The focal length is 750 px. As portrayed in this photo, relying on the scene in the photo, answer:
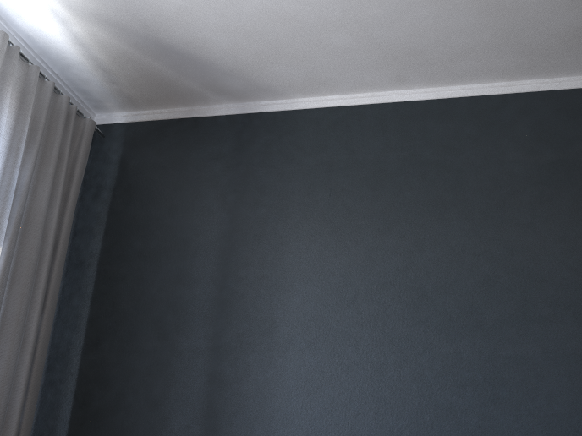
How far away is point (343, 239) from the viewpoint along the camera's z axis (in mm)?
3496

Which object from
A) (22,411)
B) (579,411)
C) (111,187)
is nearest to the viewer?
(579,411)

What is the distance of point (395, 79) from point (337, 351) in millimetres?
1338

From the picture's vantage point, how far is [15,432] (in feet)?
10.0

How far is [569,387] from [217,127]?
6.94 ft

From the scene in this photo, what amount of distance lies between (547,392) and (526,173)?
98 centimetres

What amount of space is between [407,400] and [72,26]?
2.22m

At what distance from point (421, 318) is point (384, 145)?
881mm

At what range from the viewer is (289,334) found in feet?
11.1

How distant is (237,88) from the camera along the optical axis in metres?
3.80

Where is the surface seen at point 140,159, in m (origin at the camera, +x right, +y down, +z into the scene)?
(-0.79, -0.31, 3.98)

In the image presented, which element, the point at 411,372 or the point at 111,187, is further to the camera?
the point at 111,187

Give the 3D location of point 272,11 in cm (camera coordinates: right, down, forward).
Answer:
(-8, -89, 321)

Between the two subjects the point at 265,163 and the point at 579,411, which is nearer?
the point at 579,411

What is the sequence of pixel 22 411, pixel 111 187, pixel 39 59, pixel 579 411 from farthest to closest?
pixel 111 187 > pixel 39 59 > pixel 22 411 > pixel 579 411

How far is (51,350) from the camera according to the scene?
12.0ft

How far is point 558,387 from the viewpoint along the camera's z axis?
9.84ft

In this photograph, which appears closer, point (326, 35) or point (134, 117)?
point (326, 35)

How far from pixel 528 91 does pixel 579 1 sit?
605 mm

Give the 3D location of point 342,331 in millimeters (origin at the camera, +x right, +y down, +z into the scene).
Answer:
(227, 504, 3325)

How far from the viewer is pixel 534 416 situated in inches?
117

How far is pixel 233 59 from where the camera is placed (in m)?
3.57

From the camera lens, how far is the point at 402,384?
317 centimetres
